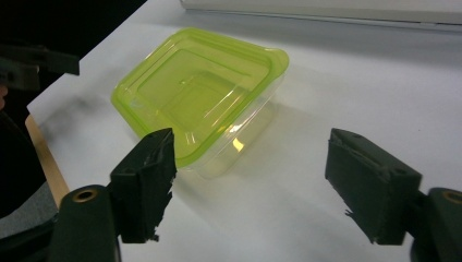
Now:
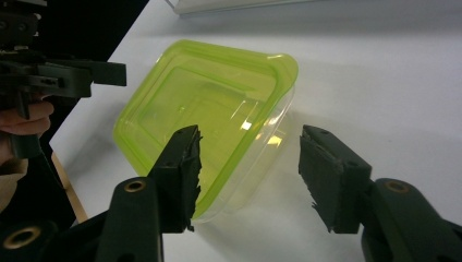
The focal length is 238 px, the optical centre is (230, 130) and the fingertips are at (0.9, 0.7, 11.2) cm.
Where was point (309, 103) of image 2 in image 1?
[291, 97]
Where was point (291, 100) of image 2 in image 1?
[278, 87]
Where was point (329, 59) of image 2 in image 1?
[312, 66]
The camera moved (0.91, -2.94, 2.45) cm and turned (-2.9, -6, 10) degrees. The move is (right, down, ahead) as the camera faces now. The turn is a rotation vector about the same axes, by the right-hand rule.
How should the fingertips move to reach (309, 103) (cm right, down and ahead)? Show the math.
Match in image 1: (291, 97)
Lens distortion: small
Corrected for the turn = (291, 97) rotated by (2.9, 6, -10) degrees = (311, 71)
Shift in y = 71 - 103 = -32 px
Pixels from centre = 71 - 130 = -59 px
Depth = (focal length * move down - pixels from centre * move ahead) / shift = (238 * (-2.94) - (-59) * 2.45) / (-32) = (-699.72 - (-144.55)) / (-32) = -555.17 / (-32) = 17.3 cm
Right of the camera = (x - centre x) * depth / focal length = (309 - 230) * 17.3 / 238 = 5.7 cm
Down from the camera = (y - centre y) * depth / focal length = (103 - 130) * 17.3 / 238 = -2.0 cm
Offset = (right, down, depth) - fingertips = (5.7, -2.0, 17.3) - (0.9, 0.7, 11.2) = (4.8, -2.7, 6.1) cm
Between the fingers? no
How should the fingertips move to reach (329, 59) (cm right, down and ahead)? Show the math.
Match in image 1: (312, 66)
Lens distortion: small
Corrected for the turn = (312, 66) rotated by (2.9, 6, -10) degrees = (328, 34)
Shift in y = 34 - 59 = -25 px
Pixels from centre = 34 - 130 = -96 px
Depth = (focal length * move down - pixels from centre * move ahead) / shift = (238 * (-2.94) - (-96) * 2.45) / (-25) = (-699.72 - (-235.2)) / (-25) = -464.52 / (-25) = 18.6 cm
Right of the camera = (x - centre x) * depth / focal length = (329 - 230) * 18.6 / 238 = 7.7 cm
Down from the camera = (y - centre y) * depth / focal length = (59 - 130) * 18.6 / 238 = -5.5 cm
Offset = (right, down, depth) - fingertips = (7.7, -5.5, 18.6) - (0.9, 0.7, 11.2) = (6.8, -6.2, 7.4) cm
Between the fingers? no
